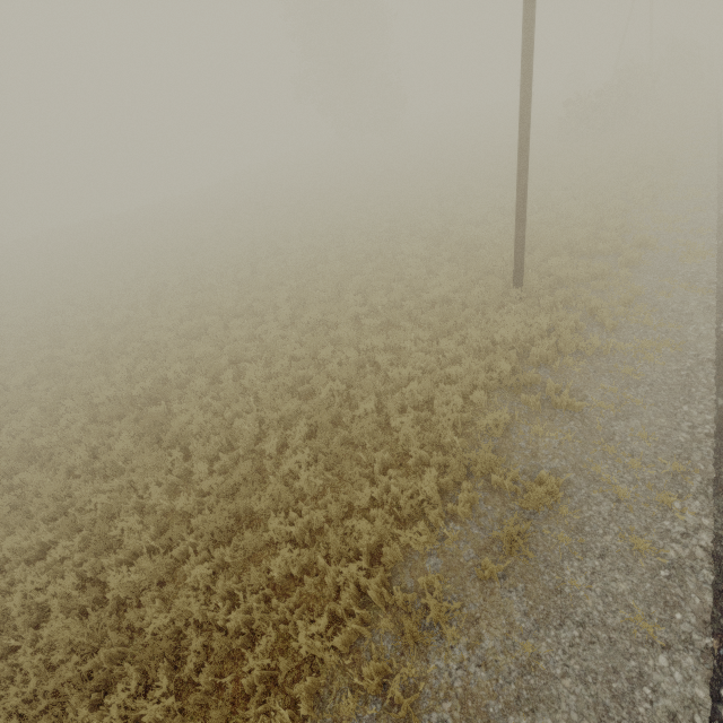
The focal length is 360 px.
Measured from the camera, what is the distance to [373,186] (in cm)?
2475

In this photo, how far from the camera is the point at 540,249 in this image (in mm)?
12930

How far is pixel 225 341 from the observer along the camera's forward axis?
1217cm

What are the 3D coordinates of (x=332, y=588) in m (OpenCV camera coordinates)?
(-0.45, 3.50, 5.59)

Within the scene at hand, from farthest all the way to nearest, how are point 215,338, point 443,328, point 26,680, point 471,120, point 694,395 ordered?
point 471,120
point 215,338
point 443,328
point 694,395
point 26,680

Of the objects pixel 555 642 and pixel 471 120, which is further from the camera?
pixel 471 120

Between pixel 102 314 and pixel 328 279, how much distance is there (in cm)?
1039

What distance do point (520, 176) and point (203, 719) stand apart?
1199 centimetres

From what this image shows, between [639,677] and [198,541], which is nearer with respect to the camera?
[639,677]

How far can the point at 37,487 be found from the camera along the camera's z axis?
8.62m

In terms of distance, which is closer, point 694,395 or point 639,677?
point 639,677

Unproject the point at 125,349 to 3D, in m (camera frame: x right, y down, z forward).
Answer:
(-8.63, -0.43, 13.25)

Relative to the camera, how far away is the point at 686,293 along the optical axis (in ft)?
30.8

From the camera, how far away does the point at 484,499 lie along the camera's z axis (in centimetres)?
615

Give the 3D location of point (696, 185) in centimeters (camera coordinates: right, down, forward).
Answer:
(1364, -715, 1472)

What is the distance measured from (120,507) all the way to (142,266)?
708 inches

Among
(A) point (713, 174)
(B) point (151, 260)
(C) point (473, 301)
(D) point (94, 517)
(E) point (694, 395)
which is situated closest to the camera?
(E) point (694, 395)

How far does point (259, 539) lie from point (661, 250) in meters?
13.9

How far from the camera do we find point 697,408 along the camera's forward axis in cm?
665

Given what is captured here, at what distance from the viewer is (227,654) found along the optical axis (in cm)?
529

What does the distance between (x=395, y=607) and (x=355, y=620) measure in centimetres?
61

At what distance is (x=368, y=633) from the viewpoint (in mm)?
5012
